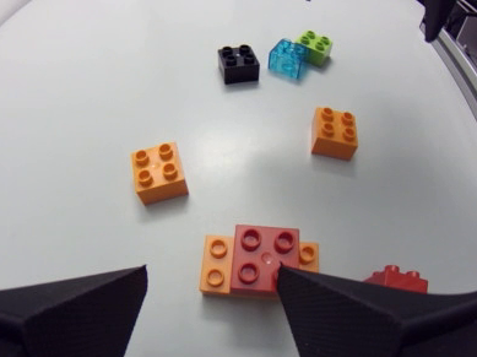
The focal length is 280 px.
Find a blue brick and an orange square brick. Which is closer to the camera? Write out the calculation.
Blue brick: pixel (290, 53), depth ≈ 22.2 cm
Orange square brick: pixel (218, 252), depth ≈ 14.3 cm
Depths: 14.3 < 22.2
Closer: orange square brick
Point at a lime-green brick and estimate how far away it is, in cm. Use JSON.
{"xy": [316, 42], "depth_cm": 22.4}
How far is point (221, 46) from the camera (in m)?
0.261
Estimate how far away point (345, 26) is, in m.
0.282
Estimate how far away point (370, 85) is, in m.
0.227
